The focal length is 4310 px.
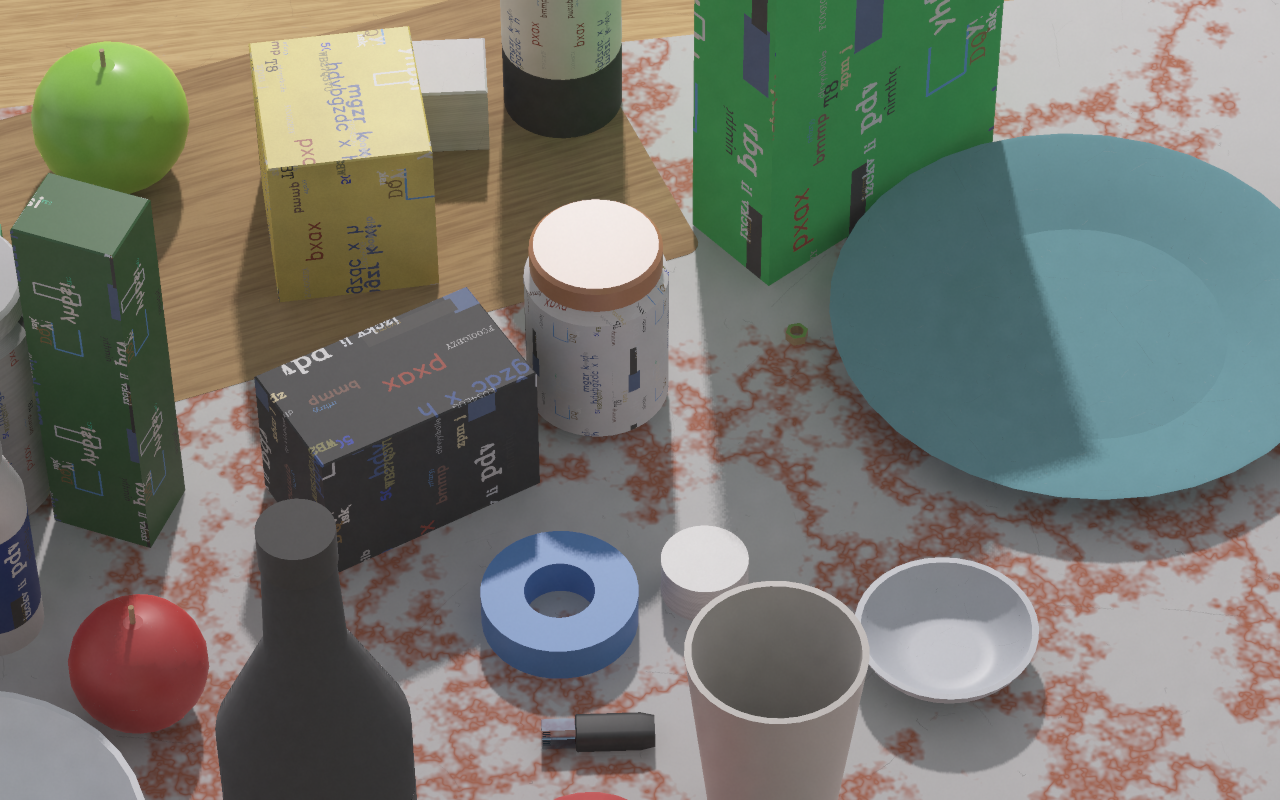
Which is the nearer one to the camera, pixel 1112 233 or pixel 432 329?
pixel 432 329

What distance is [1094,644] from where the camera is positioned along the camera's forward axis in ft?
6.346

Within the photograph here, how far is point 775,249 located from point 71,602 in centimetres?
38.2

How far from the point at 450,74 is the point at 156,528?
0.983 ft

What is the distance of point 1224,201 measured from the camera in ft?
6.904

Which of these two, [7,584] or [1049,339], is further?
[1049,339]

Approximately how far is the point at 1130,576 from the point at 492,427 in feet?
0.979

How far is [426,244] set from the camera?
2.067m

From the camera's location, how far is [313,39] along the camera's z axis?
6.812 feet

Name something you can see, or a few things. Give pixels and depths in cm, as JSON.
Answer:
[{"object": "cylinder", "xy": [701, 568], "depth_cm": 193.8}, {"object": "bowl", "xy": [947, 629], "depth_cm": 193.5}]

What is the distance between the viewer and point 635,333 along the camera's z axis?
1.970 metres

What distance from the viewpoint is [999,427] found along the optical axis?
201.6 cm

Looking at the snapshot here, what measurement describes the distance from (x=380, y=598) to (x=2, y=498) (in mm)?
186

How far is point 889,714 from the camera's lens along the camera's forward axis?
1907 mm

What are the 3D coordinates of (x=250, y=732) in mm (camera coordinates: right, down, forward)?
(-148, 127, 1639)

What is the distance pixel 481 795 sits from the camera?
1.877 meters

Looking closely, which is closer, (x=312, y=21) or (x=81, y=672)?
(x=81, y=672)

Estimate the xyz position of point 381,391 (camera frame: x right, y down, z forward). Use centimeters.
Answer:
(-11.6, -0.4, 193.8)
